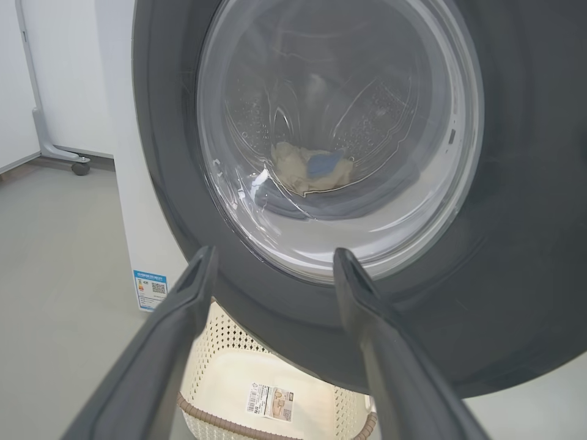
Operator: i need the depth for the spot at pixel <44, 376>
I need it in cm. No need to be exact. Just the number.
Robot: 49
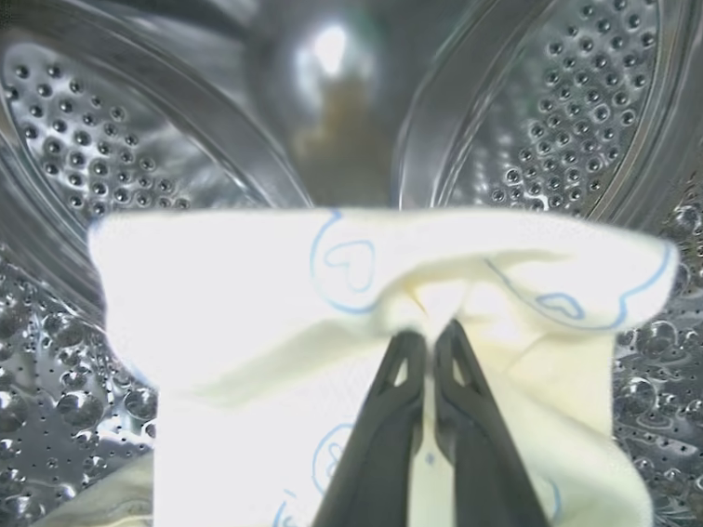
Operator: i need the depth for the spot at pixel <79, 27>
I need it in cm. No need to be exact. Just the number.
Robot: 31
